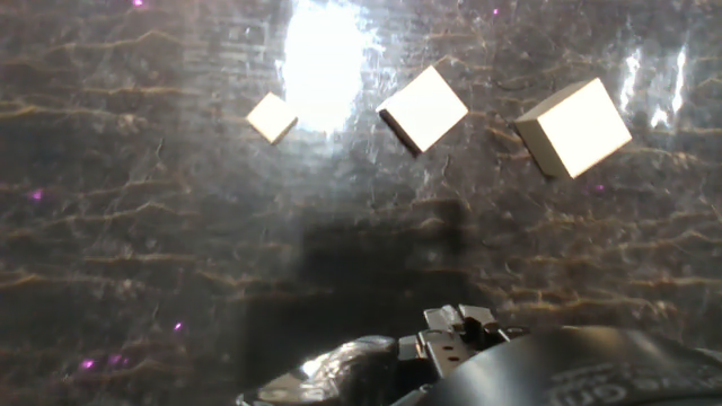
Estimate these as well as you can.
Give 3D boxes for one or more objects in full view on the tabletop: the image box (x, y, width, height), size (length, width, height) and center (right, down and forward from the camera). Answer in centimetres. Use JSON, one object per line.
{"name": "white cube", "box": [516, 78, 116, 100], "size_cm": [6.6, 6.6, 5.8], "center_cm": [17.9, -6.6, 45.0]}

